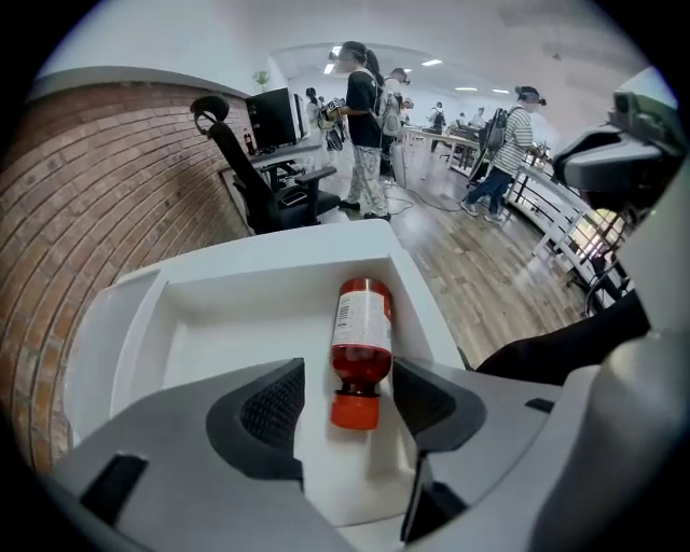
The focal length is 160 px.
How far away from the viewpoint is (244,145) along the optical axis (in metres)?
1.238

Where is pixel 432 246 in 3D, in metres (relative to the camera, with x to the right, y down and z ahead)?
(0.770, -0.273, 1.339)

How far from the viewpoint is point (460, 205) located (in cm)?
178.1

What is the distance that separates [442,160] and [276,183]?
414.4 cm

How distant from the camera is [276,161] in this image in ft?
3.247

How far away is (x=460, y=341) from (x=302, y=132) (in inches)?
89.52

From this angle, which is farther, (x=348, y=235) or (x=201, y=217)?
(x=201, y=217)

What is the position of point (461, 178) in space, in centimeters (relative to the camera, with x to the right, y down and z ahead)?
(222.2, -189.9, 246.1)

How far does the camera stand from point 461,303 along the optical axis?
0.979 m

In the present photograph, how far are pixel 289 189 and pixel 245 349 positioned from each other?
130.7 centimetres

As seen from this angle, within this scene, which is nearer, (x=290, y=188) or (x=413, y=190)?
(x=290, y=188)

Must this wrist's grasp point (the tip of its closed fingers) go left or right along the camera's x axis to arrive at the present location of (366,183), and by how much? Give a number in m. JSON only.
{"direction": "right", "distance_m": 0.178}

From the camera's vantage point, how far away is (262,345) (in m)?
0.127

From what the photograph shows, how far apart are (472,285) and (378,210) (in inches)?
43.32

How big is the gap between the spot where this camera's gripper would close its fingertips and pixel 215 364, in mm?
129

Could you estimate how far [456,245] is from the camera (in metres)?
1.338

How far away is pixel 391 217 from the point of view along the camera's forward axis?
1.667 metres

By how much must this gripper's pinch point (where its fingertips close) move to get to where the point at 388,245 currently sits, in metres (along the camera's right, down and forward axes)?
(0.054, -0.100, 0.120)

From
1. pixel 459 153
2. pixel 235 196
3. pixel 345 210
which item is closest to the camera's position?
pixel 235 196

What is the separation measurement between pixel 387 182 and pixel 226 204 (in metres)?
2.138

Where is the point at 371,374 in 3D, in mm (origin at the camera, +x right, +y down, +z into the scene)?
(17, 66, 100)

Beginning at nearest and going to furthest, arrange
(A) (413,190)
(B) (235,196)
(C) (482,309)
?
(C) (482,309) → (B) (235,196) → (A) (413,190)

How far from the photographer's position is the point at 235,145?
480 mm

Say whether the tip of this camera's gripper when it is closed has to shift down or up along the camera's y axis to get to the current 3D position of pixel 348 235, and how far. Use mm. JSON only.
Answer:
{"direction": "up", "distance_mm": 117}

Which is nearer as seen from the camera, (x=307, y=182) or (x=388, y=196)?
(x=307, y=182)

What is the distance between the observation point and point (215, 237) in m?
0.902

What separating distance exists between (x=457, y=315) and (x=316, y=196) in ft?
3.745
